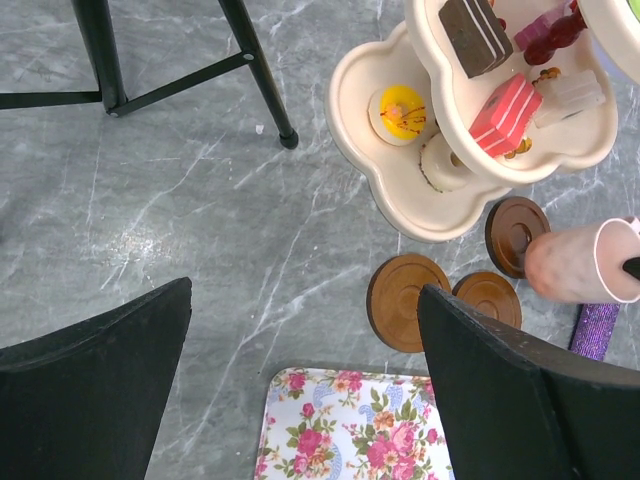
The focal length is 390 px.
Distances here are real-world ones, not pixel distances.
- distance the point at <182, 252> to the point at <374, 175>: 217 millimeters
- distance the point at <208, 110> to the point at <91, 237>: 161 millimeters
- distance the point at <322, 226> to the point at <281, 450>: 225 millimeters
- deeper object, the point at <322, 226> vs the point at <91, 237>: the point at <322, 226>
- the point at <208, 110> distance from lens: 385 millimeters
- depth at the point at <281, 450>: 373 millimeters
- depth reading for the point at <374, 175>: 433 millimeters
